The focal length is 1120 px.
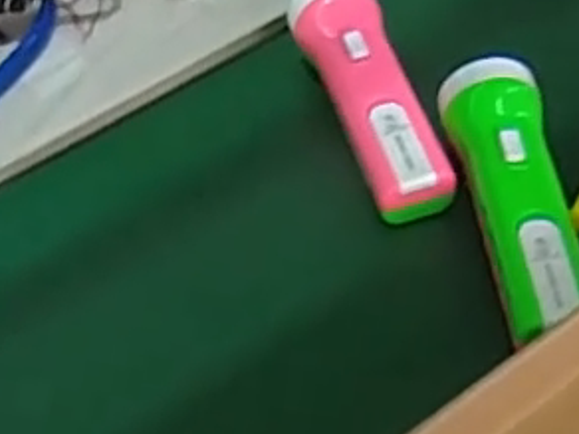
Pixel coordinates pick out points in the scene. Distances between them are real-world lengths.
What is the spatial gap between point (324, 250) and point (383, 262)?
35 millimetres

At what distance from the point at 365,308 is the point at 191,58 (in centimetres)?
22.9

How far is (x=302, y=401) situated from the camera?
534 millimetres

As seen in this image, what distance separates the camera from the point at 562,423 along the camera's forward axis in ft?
1.55

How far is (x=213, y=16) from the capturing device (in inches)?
28.85

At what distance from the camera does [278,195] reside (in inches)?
25.00

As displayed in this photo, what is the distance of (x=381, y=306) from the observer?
0.57 meters

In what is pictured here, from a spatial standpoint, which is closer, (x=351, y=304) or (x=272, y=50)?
(x=351, y=304)

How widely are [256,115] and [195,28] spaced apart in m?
0.09

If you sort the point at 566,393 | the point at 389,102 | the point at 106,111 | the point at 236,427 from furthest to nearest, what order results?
the point at 106,111 > the point at 389,102 > the point at 236,427 > the point at 566,393

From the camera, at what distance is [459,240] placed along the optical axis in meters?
0.59

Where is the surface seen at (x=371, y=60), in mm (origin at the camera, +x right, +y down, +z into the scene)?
(46, -88, 629)

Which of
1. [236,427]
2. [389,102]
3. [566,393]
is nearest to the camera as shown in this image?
[566,393]

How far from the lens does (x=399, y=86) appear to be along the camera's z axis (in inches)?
24.31

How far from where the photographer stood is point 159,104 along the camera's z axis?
0.70 meters

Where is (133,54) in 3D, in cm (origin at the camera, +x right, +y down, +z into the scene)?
(-9.9, -10.3, 71.9)

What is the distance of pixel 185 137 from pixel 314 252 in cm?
12.3

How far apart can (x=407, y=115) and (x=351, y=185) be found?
0.06 meters

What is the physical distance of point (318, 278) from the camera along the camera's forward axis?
0.59 metres

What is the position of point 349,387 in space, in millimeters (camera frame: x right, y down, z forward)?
(29, 82, 538)

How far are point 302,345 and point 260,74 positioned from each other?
0.21m

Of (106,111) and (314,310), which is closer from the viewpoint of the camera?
(314,310)

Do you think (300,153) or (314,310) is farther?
(300,153)
